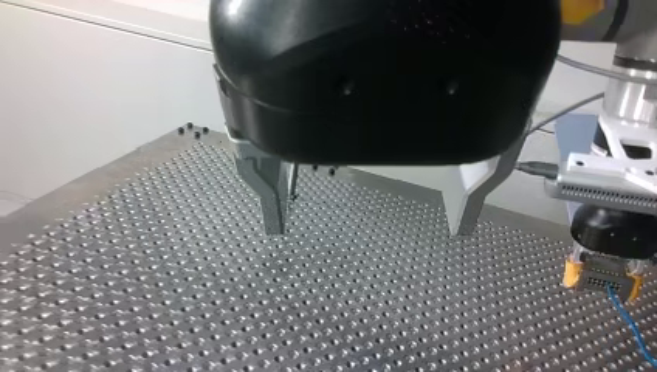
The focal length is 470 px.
how much farther is the surface at (127,107) compared to the surface at (240,182)
I need it in meters. Use a full sentence.
=> The camera's distance to the surface at (127,107) is greater than its distance to the surface at (240,182) by 0.693 m.
What's the depth of the surface at (200,323) in this frame? I need it in meters. Use a full sentence.
=> In this image, the depth of the surface at (200,323) is roughly 0.429 m.
Depth to the surface at (584,275), please. I need it in meters. Use a full sentence.
=> The picture puts the surface at (584,275) at a depth of 0.455 m.
Estimate the camera's range to the surface at (533,341). I need it in meters. Use a full sentence.
=> From the lens, the surface at (533,341) is about 0.490 m away.
How far does the camera sit from the surface at (28,25)? I need it in meters. Use a full sentence.
=> The depth of the surface at (28,25) is 1.346 m.
